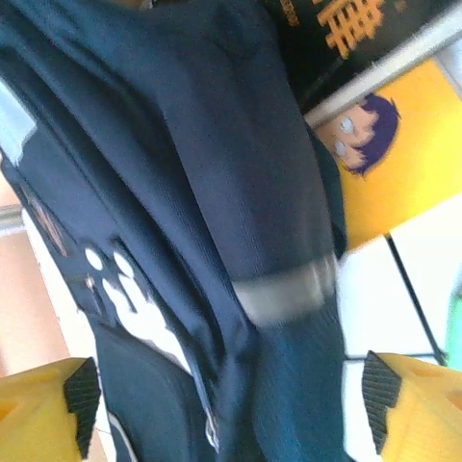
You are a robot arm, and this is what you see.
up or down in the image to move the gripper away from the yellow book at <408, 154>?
down
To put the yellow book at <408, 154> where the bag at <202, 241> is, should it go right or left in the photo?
left
